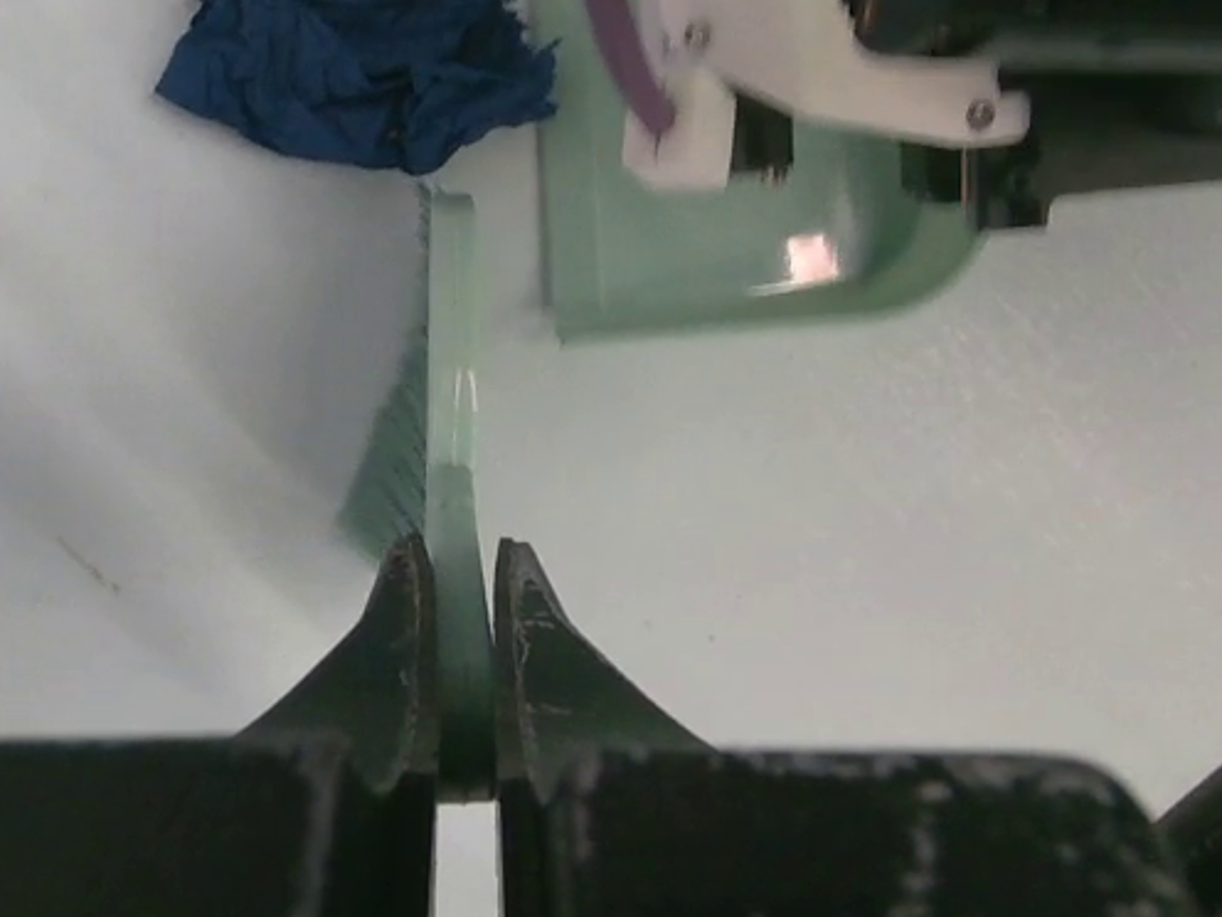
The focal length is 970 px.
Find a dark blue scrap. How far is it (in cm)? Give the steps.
Location: (326, 60)
Opposite edges: (176, 51), (553, 54)
Apparent span = sqrt((553 - 176)**2 + (54 - 51)**2) = 377 px
Actual span ~ 11.1 cm
Depth = focal length * actual span / apparent span = 970 * 11.1 / 377 = 28.6 cm
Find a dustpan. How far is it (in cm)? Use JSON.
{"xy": [826, 245], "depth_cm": 29.9}
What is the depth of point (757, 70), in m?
0.176
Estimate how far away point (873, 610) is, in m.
0.317
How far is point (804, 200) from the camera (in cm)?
29.7
